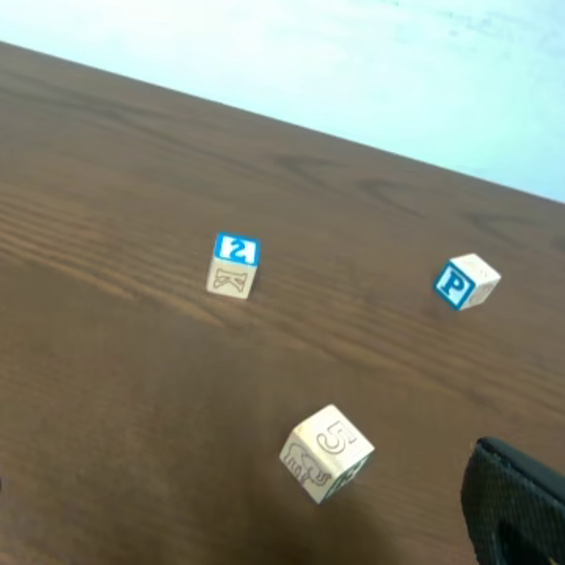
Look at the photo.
the stray block near <239, 250> forward separation from fingertips along the gripper's axis (centimeters)	24.0
the stray block near <239, 250> lateral offset from jaws (centimeters; positive means right)	0.8
